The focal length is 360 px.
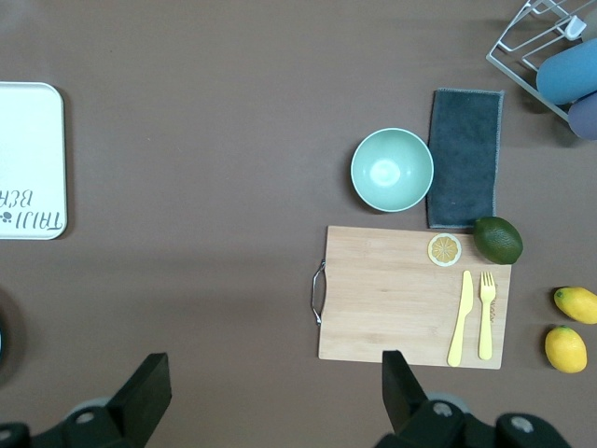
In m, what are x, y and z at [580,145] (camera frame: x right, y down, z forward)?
(0.487, -0.140, 0.622)

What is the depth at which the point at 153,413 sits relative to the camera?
131 millimetres

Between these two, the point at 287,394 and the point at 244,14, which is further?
the point at 287,394

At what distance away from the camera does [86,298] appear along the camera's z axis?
24.89 inches

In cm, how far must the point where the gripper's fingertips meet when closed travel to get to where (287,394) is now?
53.9

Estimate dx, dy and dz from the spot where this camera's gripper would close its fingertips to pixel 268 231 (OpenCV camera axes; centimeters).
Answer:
(-4.5, -5.0, 46.3)

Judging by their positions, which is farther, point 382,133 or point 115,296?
point 115,296

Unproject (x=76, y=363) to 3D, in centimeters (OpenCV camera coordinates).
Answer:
(-40.2, 24.7, 64.0)

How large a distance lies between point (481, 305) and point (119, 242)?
0.641 m

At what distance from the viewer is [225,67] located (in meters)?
0.608

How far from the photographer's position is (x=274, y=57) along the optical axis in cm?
60.8

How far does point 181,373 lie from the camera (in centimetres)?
64.2

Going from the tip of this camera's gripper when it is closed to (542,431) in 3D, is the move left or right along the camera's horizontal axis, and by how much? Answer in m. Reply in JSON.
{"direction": "right", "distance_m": 0.073}

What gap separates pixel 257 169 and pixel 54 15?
1.396 ft

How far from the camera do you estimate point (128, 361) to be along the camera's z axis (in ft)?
2.099

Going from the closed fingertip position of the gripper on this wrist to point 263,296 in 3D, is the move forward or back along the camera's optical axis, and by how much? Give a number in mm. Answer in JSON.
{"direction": "forward", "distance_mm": 470}

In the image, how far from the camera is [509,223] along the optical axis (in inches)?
22.56

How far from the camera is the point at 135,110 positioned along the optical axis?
24.09 inches

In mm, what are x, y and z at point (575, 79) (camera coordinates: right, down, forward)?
(393, -209, 513)

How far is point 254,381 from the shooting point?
0.643m

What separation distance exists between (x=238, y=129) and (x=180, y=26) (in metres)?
0.197

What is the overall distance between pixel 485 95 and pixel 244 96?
0.410 meters

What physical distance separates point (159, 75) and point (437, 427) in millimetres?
658

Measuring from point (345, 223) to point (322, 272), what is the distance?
93mm
